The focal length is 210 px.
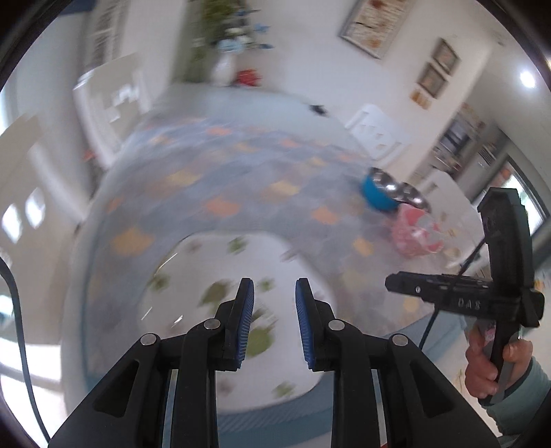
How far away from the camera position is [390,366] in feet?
0.178

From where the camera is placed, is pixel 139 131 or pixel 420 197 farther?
pixel 420 197

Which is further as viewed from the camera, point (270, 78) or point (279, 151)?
point (270, 78)

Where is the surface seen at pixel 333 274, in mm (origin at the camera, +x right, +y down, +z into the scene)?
(92, 67, 307)

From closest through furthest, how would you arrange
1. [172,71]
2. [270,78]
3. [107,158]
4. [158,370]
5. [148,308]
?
[158,370] < [148,308] < [107,158] < [172,71] < [270,78]

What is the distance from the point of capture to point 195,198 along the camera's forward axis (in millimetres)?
310

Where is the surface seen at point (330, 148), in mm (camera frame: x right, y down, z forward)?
(179, -257, 616)

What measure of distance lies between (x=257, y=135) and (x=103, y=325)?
1.682 feet

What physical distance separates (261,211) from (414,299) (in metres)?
0.341

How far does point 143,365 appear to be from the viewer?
50 mm

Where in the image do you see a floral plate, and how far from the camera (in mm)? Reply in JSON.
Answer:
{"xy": [238, 261], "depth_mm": 232}

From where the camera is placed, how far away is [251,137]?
1.605ft

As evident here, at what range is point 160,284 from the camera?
0.573 feet

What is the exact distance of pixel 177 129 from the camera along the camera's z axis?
0.422 meters

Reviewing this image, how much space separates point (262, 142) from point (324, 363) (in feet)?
1.650

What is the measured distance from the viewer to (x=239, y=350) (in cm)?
7.0

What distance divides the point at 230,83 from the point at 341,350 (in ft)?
3.254

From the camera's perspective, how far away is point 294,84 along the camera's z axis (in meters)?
0.874
